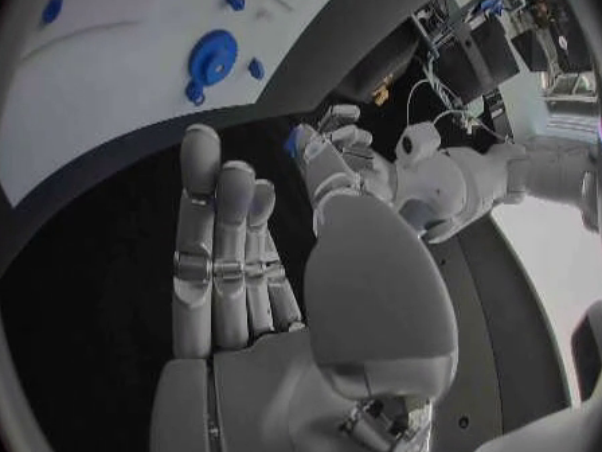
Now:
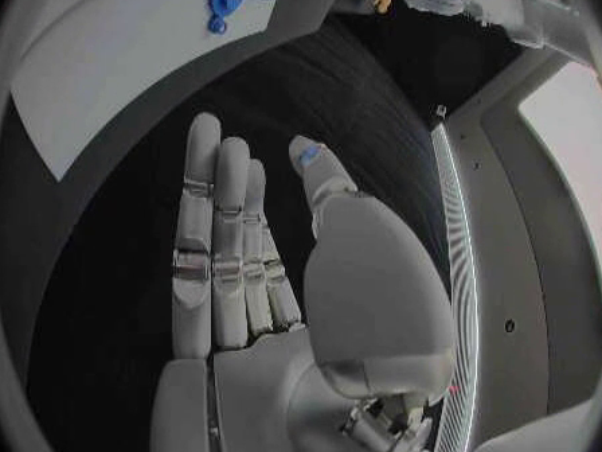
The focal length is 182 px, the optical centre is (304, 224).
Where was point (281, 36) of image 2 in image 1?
[270, 112]
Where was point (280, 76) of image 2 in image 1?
[268, 139]
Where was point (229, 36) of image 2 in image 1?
[207, 106]
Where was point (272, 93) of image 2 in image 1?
[256, 155]
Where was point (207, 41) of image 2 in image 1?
[181, 106]
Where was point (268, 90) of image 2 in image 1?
[253, 151]
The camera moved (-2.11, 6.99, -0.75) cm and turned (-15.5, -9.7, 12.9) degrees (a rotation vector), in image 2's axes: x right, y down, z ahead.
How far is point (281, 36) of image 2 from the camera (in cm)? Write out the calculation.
In image 1: (270, 112)
Lens distortion: too large to triangulate
Estimated depth ≈ 37.4 cm
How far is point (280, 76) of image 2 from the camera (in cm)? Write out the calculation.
In image 1: (268, 139)
Lens distortion: too large to triangulate
Estimated depth ≈ 94.8 cm
